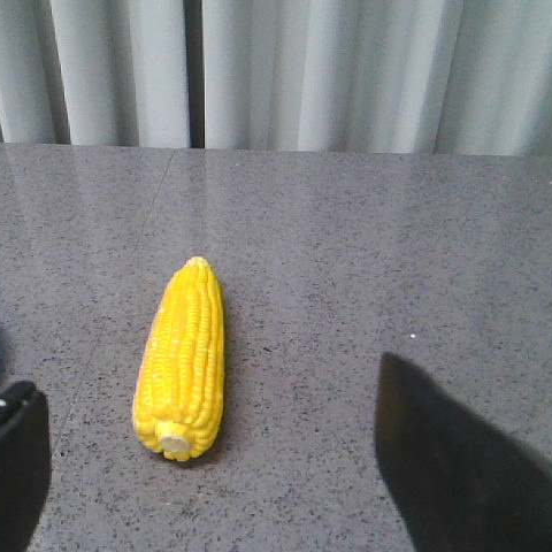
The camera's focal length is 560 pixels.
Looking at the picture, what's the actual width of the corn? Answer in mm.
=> 48
